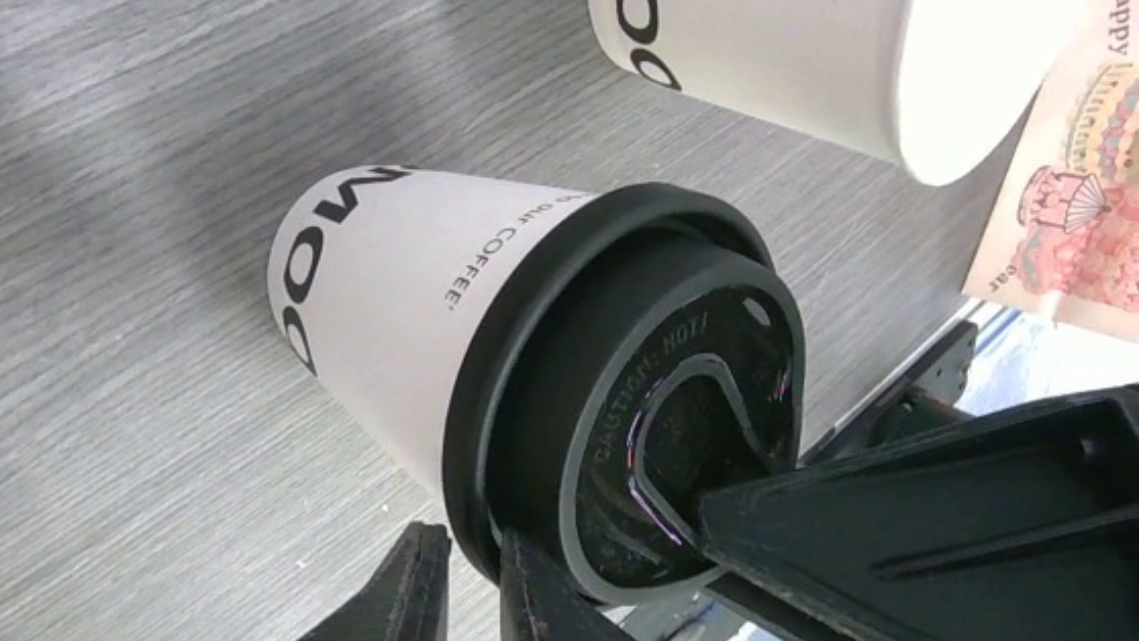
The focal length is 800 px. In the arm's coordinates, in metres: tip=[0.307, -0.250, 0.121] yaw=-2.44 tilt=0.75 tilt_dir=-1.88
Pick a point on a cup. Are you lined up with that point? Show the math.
Cup: pixel (905, 54)
Where the gripper would land, going straight down: (232, 354)
Offset right in the picture ≈ 0.112 m
Offset up in the picture ≈ 0.078 m
Picture right, in the arm's axes = (cos(yaw), sin(yaw)) = (cos(-2.44), sin(-2.44)) = (-0.764, -0.645)
Picture up, in the arm's axes = (-sin(yaw), cos(yaw)) = (0.645, -0.764)
Move = offset right × picture right + offset up × picture up = 0.112 × (-0.764, -0.645) + 0.078 × (0.645, -0.764) = (-0.035, -0.132) m
Target = tip + move = (0.307, -0.250) + (-0.035, -0.132) = (0.272, -0.382) m
Distance to move = √((-0.035)² + (-0.132)²) = 0.137 m
Lined up (within 0.02 m)? 0.137 ≥ 0.02, so no
